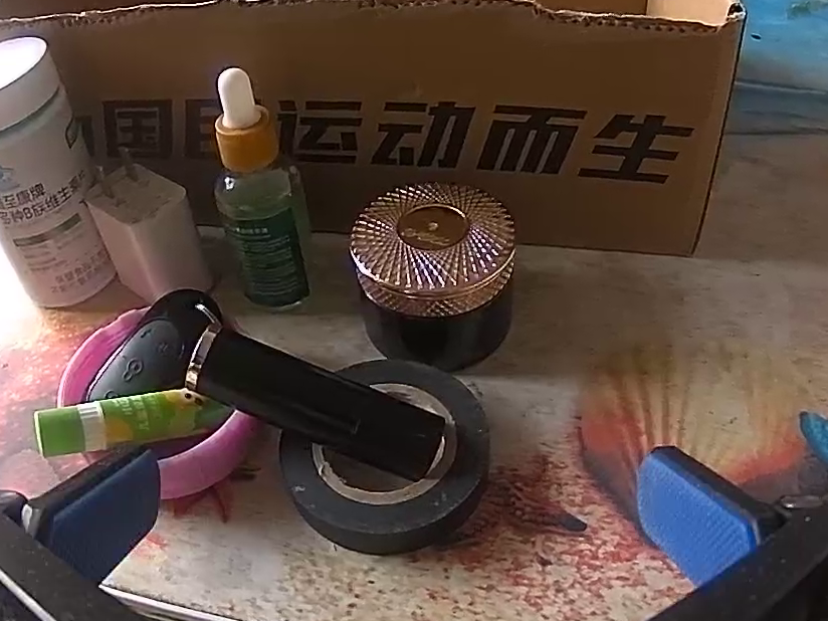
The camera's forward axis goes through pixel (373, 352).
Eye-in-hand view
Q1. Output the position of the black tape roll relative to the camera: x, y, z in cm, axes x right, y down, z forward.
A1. -0.3, 6.0, 23.2

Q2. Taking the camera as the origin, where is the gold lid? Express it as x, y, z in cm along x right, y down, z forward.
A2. 1.2, 0.0, 25.1

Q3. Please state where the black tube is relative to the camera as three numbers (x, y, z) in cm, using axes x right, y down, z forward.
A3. -2.4, 4.1, 23.2

